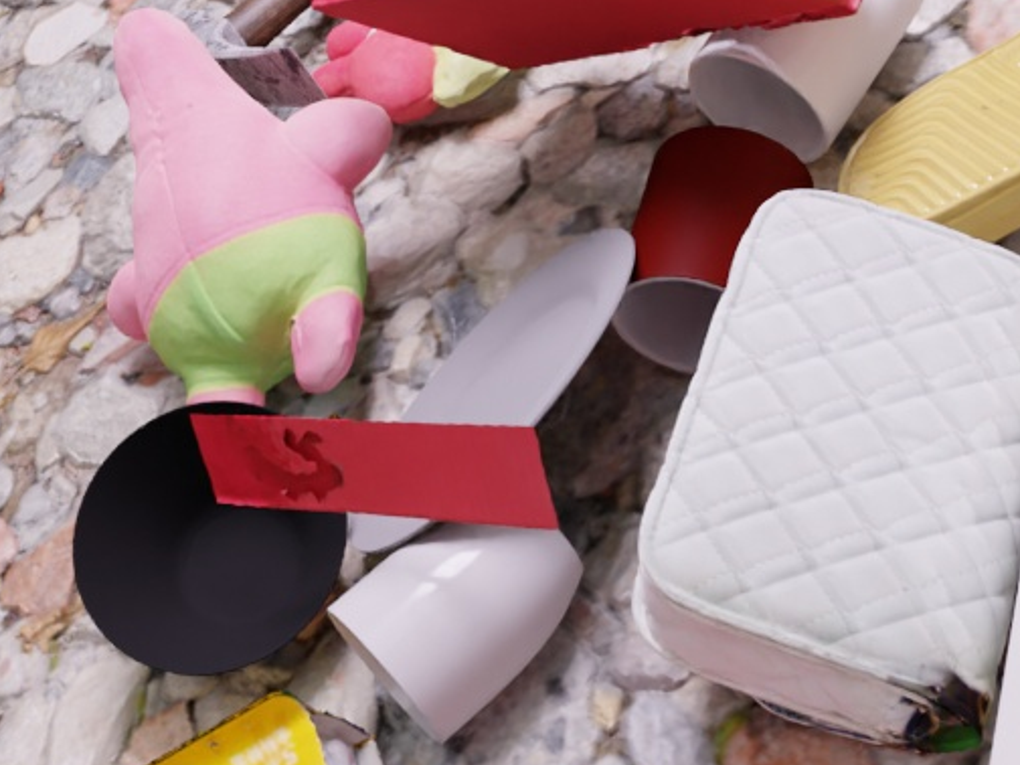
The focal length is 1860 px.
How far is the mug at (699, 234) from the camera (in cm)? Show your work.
Edges: (757, 132), (624, 342)
Actual span ~ 10.7 cm
Apparent span = sqrt((757 - 624)**2 + (342 - 132)**2) = 249 px
Distance = focal length * actual span / apparent span = 1860 * 10.7 / 249 = 79.9 cm
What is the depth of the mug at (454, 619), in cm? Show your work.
Edges: (385, 690), (559, 530)
Actual span ~ 9.8 cm
Apparent span = sqrt((559 - 385)**2 + (690 - 530)**2) = 236 px
Distance = focal length * actual span / apparent span = 1860 * 9.8 / 236 = 77.2 cm
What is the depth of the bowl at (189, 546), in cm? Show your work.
Edges: (73, 539), (347, 539)
Actual span ~ 12.3 cm
Apparent span = 347 - 73 = 274 px
Distance = focal length * actual span / apparent span = 1860 * 12.3 / 274 = 83.5 cm
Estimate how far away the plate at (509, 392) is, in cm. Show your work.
Edges: (634, 244), (350, 531)
Actual span ~ 17.4 cm
Apparent span = sqrt((634 - 350)**2 + (531 - 244)**2) = 404 px
Distance = focal length * actual span / apparent span = 1860 * 17.4 / 404 = 80.1 cm
